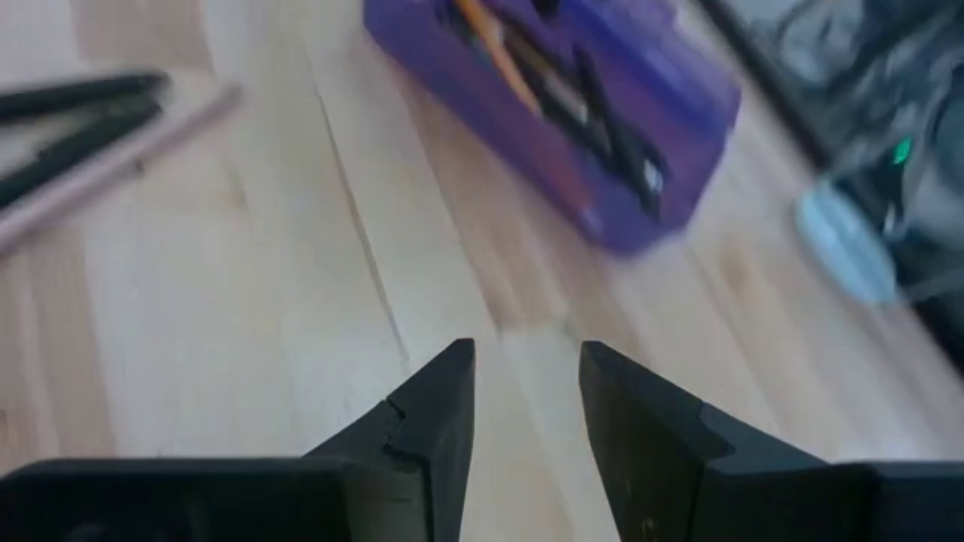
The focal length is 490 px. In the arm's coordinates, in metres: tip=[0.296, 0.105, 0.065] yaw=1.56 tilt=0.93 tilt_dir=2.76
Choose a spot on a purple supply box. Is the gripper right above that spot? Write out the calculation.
Purple supply box: at (618, 142)
Spot straight below the gripper: (406, 426)
Error right in the picture ≈ 0.120 m
Error up in the picture ≈ 0.179 m
Picture right, in the arm's axes = (cos(yaw), sin(yaw)) = (cos(1.56), sin(1.56)) = (0.011, 1.000)
Picture up, in the arm's axes = (-sin(yaw), cos(yaw)) = (-1.000, 0.011)
Move = error right × picture right + error up × picture up = 0.120 × (0.011, 1.000) + 0.179 × (-1.000, 0.011) = (-0.178, 0.122) m
Goal = tip + move = (0.296, 0.105) + (-0.178, 0.122) = (0.118, 0.227) m
Distance to move = √((-0.178)² + 0.122²) = 0.216 m
Lined up (within 0.02 m)? 0.216 ≥ 0.02, so no
